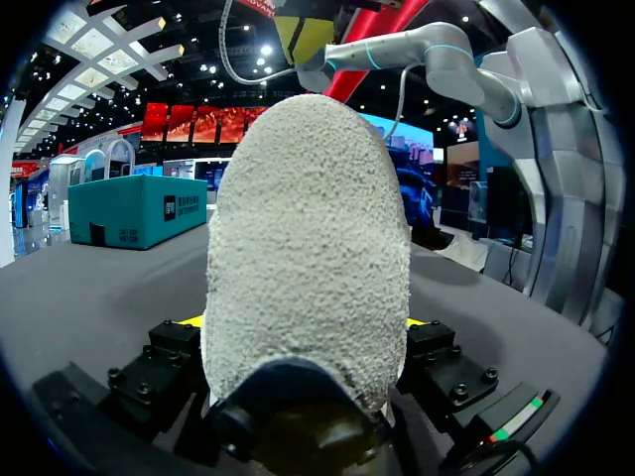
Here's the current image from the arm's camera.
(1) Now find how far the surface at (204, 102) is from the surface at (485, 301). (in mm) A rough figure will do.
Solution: 6877
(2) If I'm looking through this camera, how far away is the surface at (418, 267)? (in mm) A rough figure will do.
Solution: 326
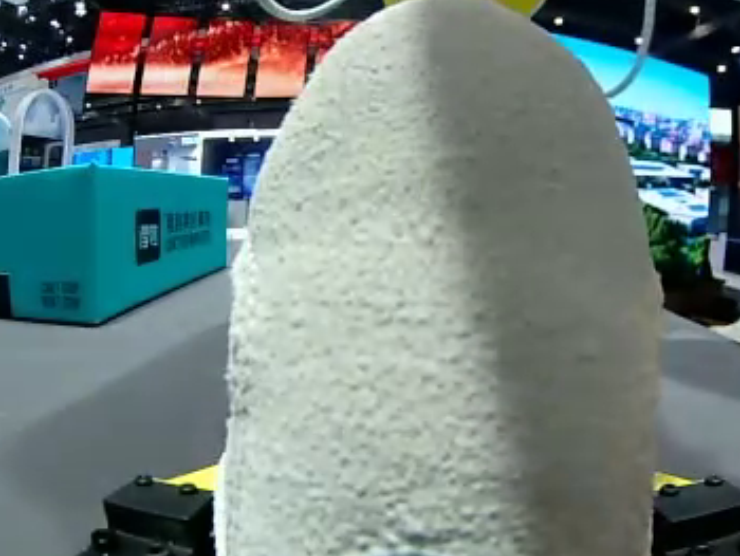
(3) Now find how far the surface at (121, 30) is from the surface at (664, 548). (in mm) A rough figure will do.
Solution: 7376
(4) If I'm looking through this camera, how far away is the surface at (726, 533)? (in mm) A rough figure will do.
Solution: 52
